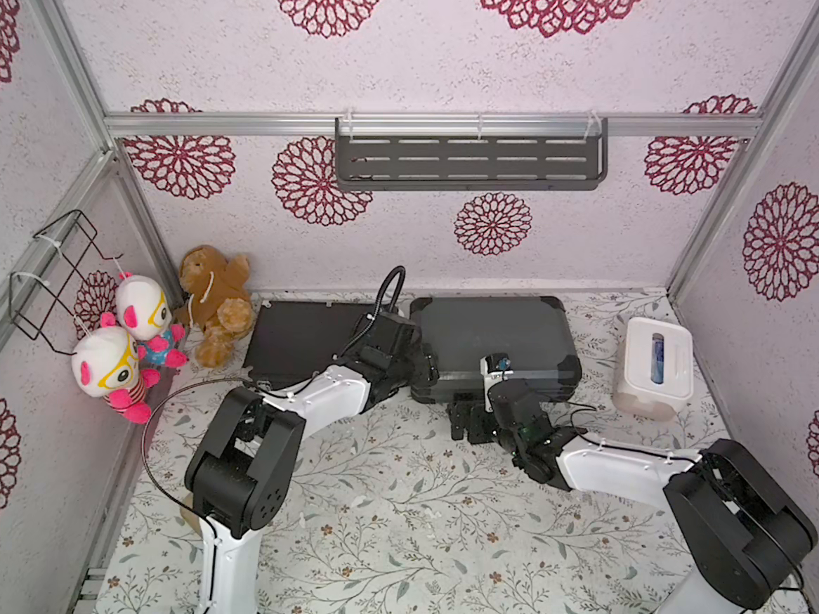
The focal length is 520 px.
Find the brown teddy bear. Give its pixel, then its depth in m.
(218, 310), 1.006 m
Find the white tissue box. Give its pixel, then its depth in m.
(657, 376), 1.002 m
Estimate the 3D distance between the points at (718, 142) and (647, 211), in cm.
17.6
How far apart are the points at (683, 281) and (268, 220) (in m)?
0.961
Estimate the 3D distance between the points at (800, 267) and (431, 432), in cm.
70.4
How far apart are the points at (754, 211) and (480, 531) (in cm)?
80.2
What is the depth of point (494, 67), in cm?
88.8
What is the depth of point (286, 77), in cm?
90.2
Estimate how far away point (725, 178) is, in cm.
104.6
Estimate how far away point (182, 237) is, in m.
1.155
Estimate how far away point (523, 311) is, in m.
1.077
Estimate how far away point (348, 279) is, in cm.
125.4
